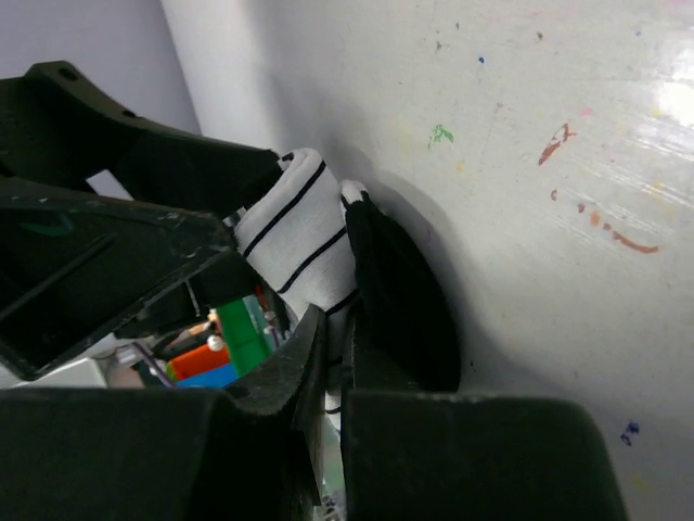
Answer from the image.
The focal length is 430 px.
* **direct distance the surface at (x=188, y=97)–the sock near (x=291, y=230) (cm):** 60.2
* **nearest to cam (the surface at (x=453, y=219)|the sock near (x=291, y=230)):** surface at (x=453, y=219)
* **spatial distance the surface at (x=639, y=386) to the surface at (x=429, y=237) (cm):** 6.0
* **closest between the surface at (x=188, y=97) and the surface at (x=429, y=237):** surface at (x=429, y=237)
* **the surface at (x=320, y=163) → the surface at (x=453, y=219) length (cm):** 5.1
* **range the surface at (x=434, y=252) to the surface at (x=23, y=290) (cm):** 13.7
